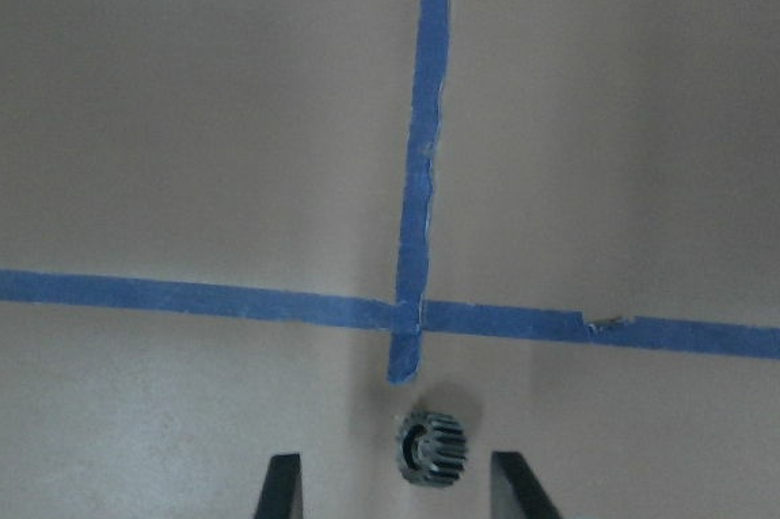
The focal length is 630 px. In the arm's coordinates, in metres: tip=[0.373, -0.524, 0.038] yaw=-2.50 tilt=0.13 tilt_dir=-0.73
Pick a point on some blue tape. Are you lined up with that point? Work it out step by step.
Blue tape: at (432, 44)
Going straight down, the gripper lands at: (389, 441)
Gap right in the image ~ 0.015 m
Gap up in the image ~ 0.126 m
Image right, in the arm's axes = (cos(yaw), sin(yaw)) = (cos(-2.50), sin(-2.50)) = (-0.801, -0.598)
Image up, in the arm's axes = (-sin(yaw), cos(yaw)) = (0.598, -0.801)
Move = gap right * image right + gap up * image up = 0.015 * (-0.801, -0.598) + 0.126 * (0.598, -0.801) = (0.063, -0.110) m
New position = tip + move = (0.373, -0.524) + (0.063, -0.110) = (0.436, -0.634) m
Length of the move = sqrt(0.063**2 + (-0.110)**2) = 0.127 m
Lined up (within 0.02 m)? 0.127 >= 0.02, so no
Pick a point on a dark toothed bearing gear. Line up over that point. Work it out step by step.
Dark toothed bearing gear: at (432, 441)
Going straight down, the gripper lands at: (389, 441)
Gap right in the image ~ 0.013 m
Gap up in the image ~ 0.001 m
Image right, in the arm's axes = (cos(yaw), sin(yaw)) = (cos(-2.50), sin(-2.50)) = (-0.801, -0.598)
Image up, in the arm's axes = (-sin(yaw), cos(yaw)) = (0.598, -0.801)
Move = gap right * image right + gap up * image up = 0.013 * (-0.801, -0.598) + 0.001 * (0.598, -0.801) = (-0.010, -0.009) m
New position = tip + move = (0.373, -0.524) + (-0.010, -0.009) = (0.363, -0.533) m
Length of the move = sqrt((-0.010)**2 + (-0.009)**2) = 0.013 m
Already lined up (within 0.02 m)? 0.013 < 0.02, so yes
